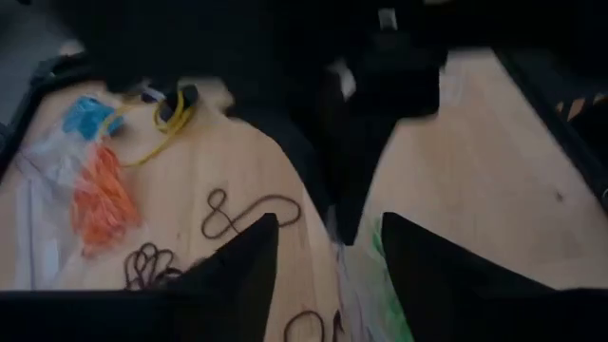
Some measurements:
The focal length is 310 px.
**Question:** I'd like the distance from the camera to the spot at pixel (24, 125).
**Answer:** 20.6 inches

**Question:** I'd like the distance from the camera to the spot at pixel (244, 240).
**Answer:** 3.3 inches

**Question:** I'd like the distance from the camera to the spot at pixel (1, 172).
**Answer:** 18.8 inches

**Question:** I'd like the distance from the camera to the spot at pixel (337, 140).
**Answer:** 4.4 inches

